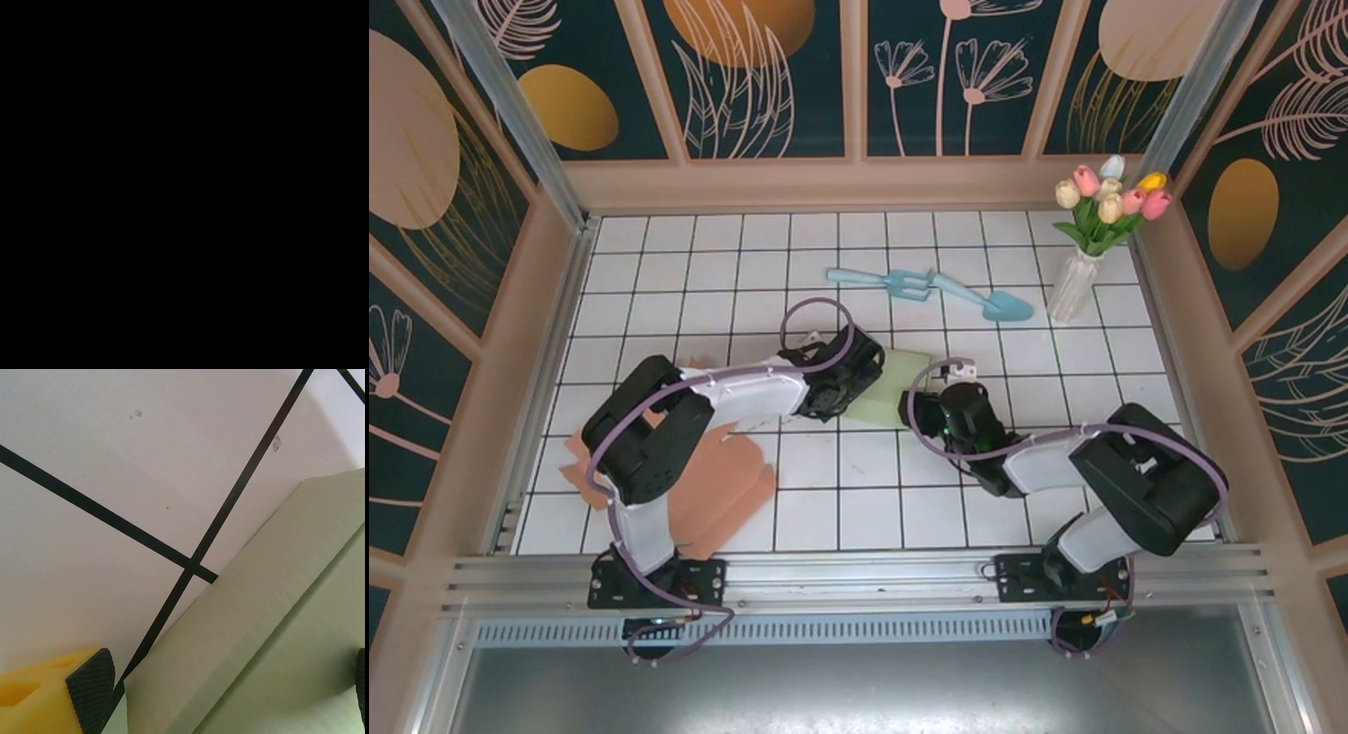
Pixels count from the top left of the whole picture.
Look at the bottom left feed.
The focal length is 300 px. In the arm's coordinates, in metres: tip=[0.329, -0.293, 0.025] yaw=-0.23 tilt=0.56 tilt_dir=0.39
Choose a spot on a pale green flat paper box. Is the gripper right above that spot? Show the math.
Pale green flat paper box: pixel (313, 621)
Where the gripper would land: (232, 662)
Gap right in the picture ≈ 0.013 m
Gap up in the picture ≈ 0.018 m
Picture right, in the arm's axes = (cos(yaw), sin(yaw)) = (cos(-0.23), sin(-0.23)) = (0.974, -0.228)
Picture up, in the arm's axes = (-sin(yaw), cos(yaw)) = (0.228, 0.974)
Move = gap right * picture right + gap up * picture up = 0.013 * (0.974, -0.228) + 0.018 * (0.228, 0.974) = (0.017, 0.015) m
Goal = tip + move = (0.329, -0.293) + (0.017, 0.015) = (0.346, -0.278) m
Distance to move = sqrt(0.017^2 + 0.015^2) = 0.023 m
Lined up (within 0.02 m)? 0.023 >= 0.02, so no
